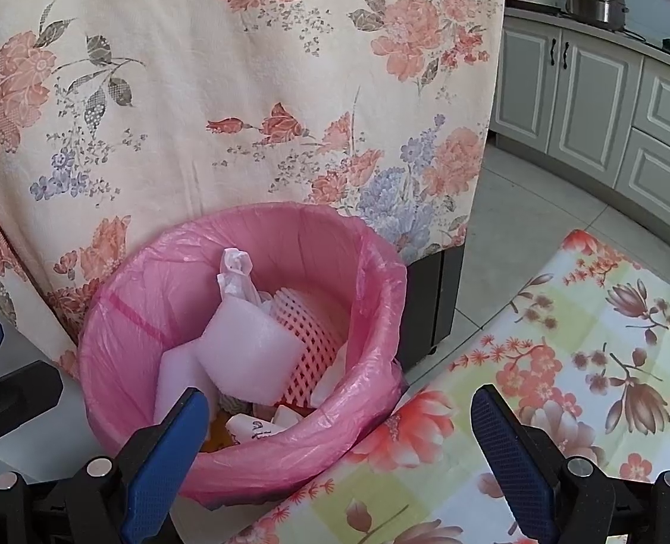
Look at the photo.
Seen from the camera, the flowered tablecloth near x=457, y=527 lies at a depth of 18.0 centimeters.
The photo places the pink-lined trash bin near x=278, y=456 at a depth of 16.8 centimeters.
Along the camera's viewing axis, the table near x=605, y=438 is 19.5 centimeters out.
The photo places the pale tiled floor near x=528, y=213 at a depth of 136.9 centimeters.
